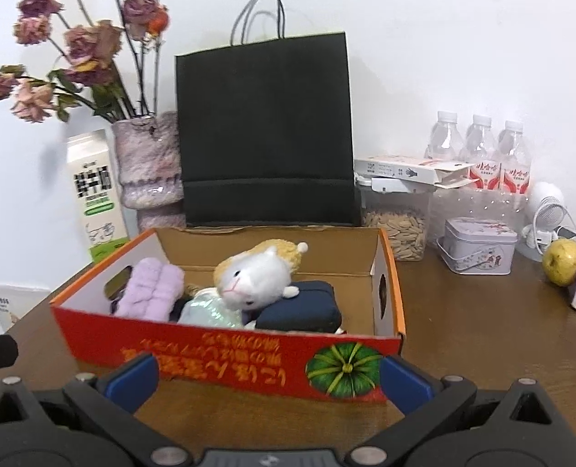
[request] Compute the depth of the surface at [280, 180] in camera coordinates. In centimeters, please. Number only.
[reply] 47
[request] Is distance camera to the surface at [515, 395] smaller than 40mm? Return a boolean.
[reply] false
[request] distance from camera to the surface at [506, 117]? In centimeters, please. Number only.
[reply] 47
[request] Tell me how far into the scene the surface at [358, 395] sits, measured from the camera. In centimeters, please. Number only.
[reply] 24
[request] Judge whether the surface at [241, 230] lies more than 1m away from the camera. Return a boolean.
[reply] false
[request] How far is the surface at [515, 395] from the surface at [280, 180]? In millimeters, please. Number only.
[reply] 424
